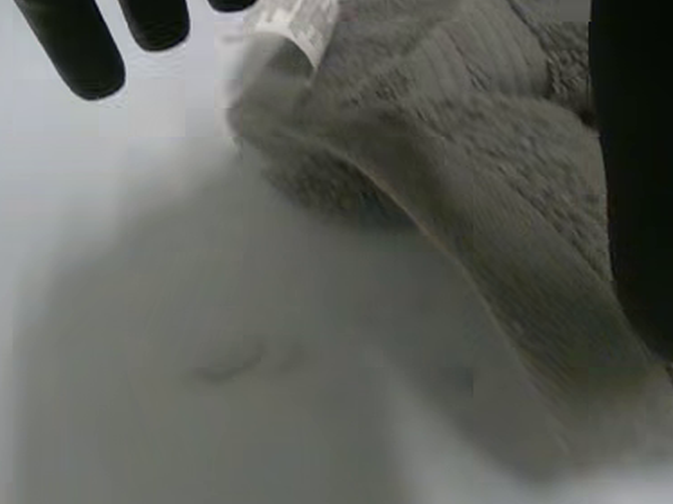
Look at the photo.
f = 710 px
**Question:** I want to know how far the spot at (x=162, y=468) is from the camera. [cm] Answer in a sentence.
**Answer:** The distance between the lens and the spot at (x=162, y=468) is 15.5 cm.

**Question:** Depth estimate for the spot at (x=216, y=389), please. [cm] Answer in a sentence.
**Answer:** From the lens, the spot at (x=216, y=389) is about 16.8 cm away.

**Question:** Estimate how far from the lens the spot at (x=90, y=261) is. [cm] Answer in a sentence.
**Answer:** The camera sees the spot at (x=90, y=261) at a depth of 21.3 cm.

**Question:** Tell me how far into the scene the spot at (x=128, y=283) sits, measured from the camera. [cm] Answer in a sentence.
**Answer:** Seen from the camera, the spot at (x=128, y=283) lies at a depth of 20.2 cm.

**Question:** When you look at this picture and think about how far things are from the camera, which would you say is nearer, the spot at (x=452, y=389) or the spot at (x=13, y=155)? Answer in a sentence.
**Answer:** Between the spot at (x=452, y=389) and the spot at (x=13, y=155), the lens is nearest to the spot at (x=452, y=389).

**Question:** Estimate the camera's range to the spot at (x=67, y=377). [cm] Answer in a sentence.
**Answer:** The distance between the lens and the spot at (x=67, y=377) is 18.0 cm.

